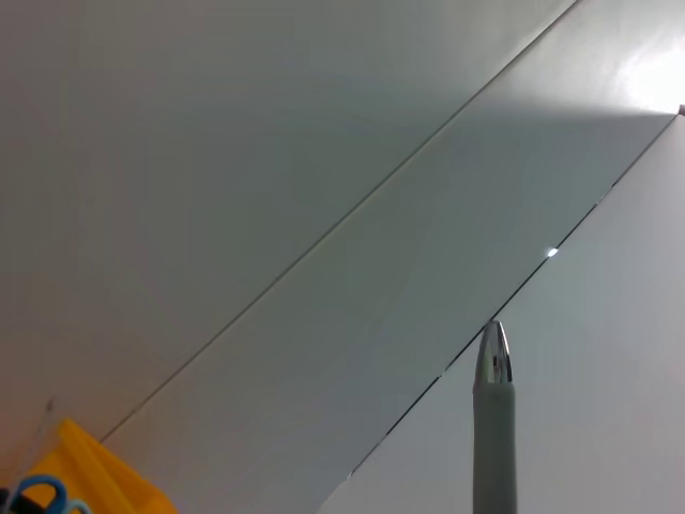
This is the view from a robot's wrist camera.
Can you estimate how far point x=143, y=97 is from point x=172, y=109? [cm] 2.3
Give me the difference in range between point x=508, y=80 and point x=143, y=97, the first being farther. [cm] 28.8
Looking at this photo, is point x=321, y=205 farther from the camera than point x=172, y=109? yes
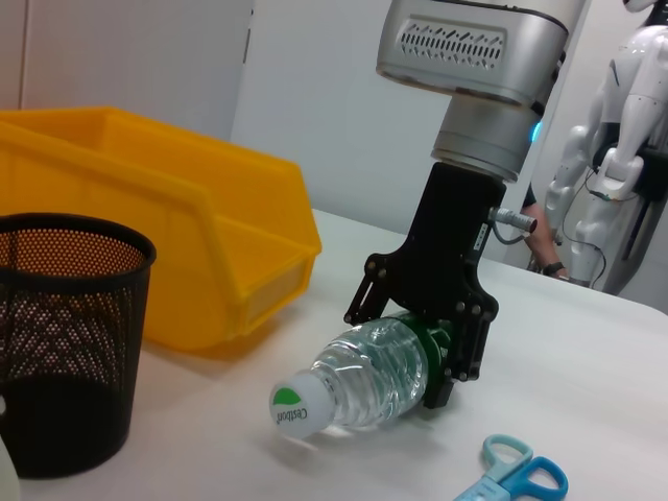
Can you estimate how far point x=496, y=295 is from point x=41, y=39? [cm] 48.6
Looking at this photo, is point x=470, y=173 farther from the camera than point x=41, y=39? no
